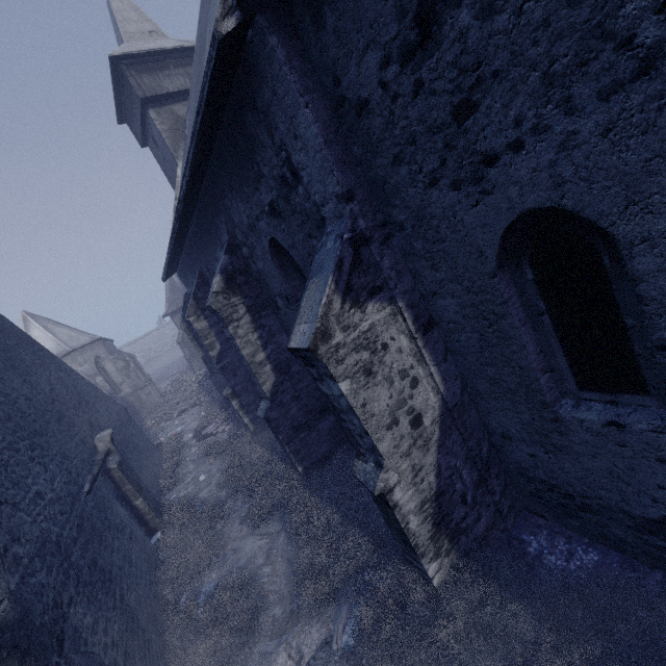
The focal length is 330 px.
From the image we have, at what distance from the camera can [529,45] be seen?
2.18 meters

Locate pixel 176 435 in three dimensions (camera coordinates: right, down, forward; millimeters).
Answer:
(-8135, 5324, 17297)

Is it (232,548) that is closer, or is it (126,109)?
(232,548)

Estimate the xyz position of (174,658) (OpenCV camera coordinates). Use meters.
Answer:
(-2.63, 5.39, 5.52)

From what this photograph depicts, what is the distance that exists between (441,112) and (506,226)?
1113 millimetres

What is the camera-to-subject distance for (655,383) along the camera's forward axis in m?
2.88

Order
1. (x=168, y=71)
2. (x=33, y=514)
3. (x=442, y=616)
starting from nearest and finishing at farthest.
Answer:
(x=442, y=616)
(x=33, y=514)
(x=168, y=71)

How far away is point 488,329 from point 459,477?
7.03 feet

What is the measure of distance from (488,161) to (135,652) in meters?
7.50

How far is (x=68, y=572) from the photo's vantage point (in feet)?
14.8

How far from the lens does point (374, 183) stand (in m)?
3.82

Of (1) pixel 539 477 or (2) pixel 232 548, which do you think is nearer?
(1) pixel 539 477

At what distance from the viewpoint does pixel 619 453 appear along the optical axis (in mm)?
3268

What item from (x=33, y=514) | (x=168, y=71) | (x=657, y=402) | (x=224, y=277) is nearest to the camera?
(x=657, y=402)

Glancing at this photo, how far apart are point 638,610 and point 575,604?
0.52 m

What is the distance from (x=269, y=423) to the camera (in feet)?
26.0

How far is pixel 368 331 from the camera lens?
3924mm

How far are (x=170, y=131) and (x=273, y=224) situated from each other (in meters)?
13.2

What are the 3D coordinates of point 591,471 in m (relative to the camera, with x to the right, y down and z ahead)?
(2.84, 1.52, 3.65)

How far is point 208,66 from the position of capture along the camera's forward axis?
3.75 m

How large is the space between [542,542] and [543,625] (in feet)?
4.02

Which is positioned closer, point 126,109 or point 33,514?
point 33,514

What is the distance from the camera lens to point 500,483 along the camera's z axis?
479cm
